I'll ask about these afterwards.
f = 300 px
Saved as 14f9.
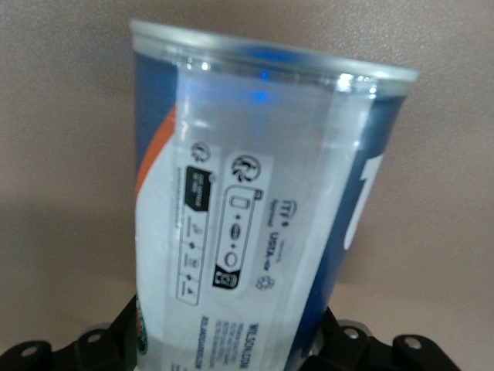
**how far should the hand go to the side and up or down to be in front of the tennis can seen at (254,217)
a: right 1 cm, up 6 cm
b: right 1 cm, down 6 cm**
a

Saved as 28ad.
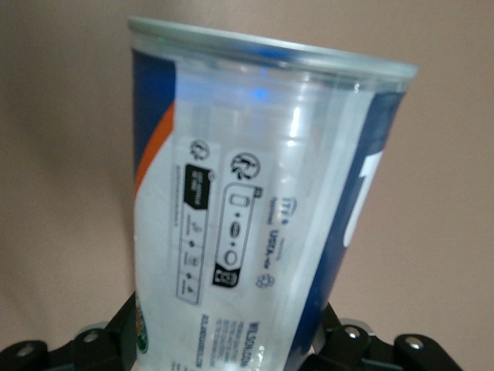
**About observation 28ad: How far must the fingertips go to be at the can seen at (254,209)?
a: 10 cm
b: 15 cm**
a

